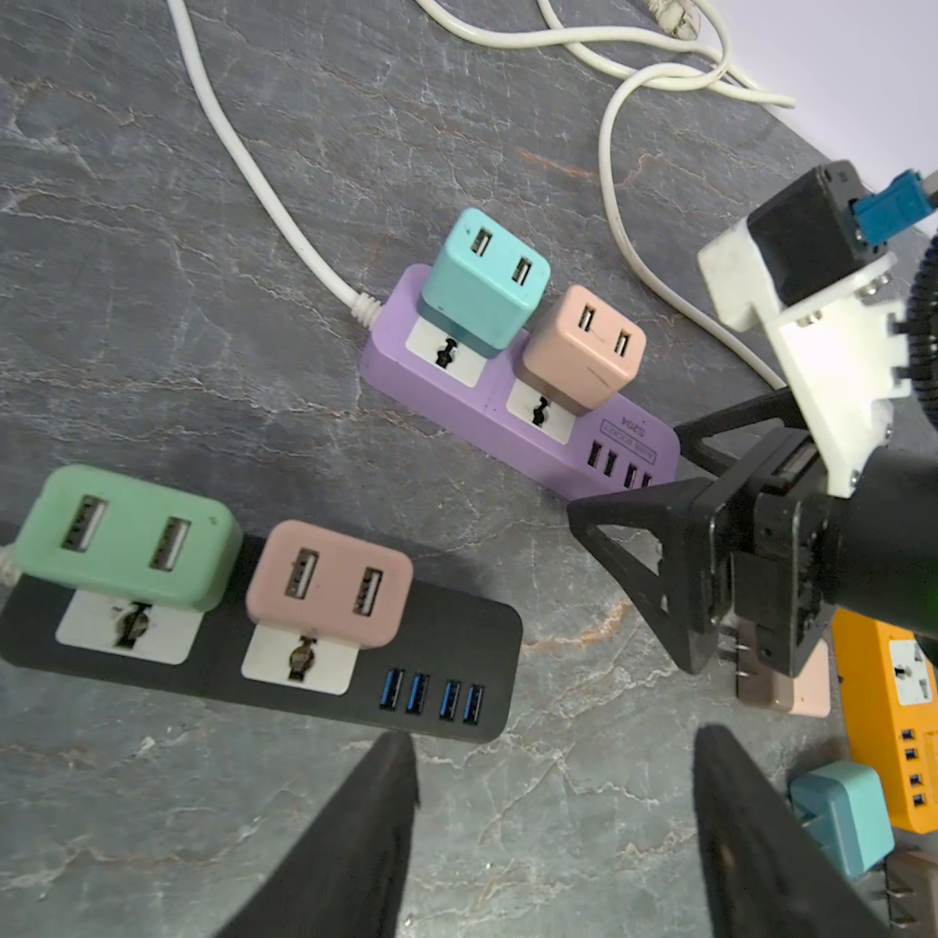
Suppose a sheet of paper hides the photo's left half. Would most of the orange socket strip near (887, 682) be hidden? no
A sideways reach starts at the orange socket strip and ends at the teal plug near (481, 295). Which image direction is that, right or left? left
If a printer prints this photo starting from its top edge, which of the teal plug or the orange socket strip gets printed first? the teal plug
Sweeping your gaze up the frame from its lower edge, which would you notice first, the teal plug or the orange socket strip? the orange socket strip
